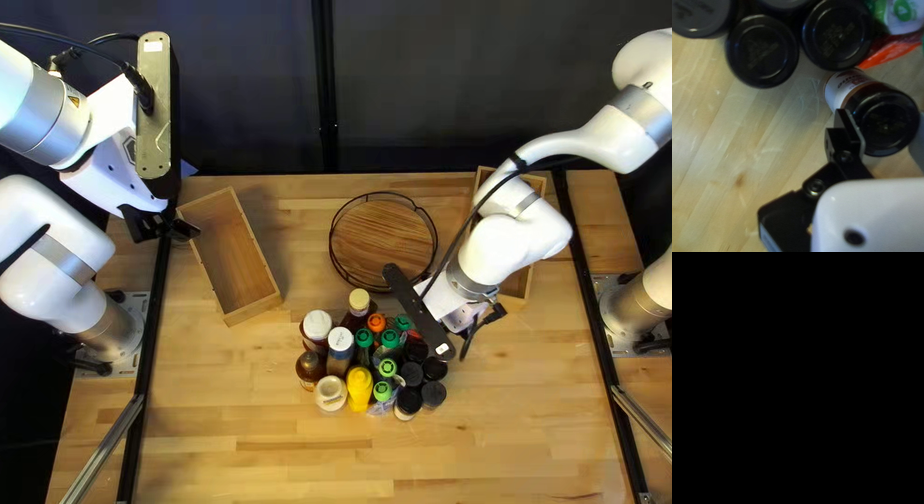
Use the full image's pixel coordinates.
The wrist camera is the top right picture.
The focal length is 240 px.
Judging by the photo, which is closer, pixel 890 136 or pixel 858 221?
pixel 858 221

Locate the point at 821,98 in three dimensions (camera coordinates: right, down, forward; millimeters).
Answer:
(25, -31, 271)

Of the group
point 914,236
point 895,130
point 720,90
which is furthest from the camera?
point 720,90

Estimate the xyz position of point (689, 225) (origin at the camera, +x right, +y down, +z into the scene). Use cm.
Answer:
(-14.3, 13.1, 31.7)

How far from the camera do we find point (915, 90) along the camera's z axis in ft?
0.913

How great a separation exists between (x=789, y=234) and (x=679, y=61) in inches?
8.47

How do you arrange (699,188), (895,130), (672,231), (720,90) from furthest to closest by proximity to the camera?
(672,231) → (699,188) → (720,90) → (895,130)

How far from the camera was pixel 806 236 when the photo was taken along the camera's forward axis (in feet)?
0.301

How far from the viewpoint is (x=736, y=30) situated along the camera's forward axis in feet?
0.449

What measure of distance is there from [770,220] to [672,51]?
0.686 ft

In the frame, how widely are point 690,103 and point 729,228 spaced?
177 millimetres

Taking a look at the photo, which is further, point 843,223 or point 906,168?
point 906,168

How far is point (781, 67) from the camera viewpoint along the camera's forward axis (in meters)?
0.147

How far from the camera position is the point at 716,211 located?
0.313 m

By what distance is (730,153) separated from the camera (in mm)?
285

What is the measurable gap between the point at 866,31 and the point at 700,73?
0.173 metres

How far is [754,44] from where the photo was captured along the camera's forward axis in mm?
141

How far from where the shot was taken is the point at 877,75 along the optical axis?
0.879 feet

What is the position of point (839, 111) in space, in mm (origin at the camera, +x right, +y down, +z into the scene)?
(27, -10, 164)

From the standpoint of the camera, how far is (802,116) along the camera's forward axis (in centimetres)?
27.6

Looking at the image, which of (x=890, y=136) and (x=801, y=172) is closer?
(x=890, y=136)

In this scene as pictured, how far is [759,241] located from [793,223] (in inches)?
10.83
